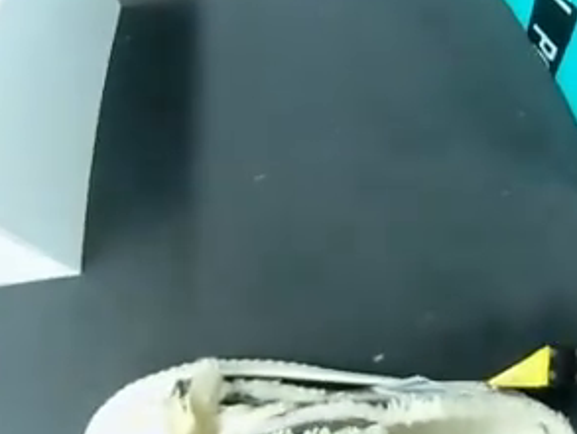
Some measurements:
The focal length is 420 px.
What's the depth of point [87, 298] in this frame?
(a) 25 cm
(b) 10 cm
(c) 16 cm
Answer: a
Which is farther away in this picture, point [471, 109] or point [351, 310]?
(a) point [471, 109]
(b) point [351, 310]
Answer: a
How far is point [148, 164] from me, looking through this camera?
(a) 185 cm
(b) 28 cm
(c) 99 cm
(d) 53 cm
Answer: b
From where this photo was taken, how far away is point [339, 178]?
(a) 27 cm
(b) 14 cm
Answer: a
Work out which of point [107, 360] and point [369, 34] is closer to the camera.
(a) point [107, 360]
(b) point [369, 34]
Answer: a
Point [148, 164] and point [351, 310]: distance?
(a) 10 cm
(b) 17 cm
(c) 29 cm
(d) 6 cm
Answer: b
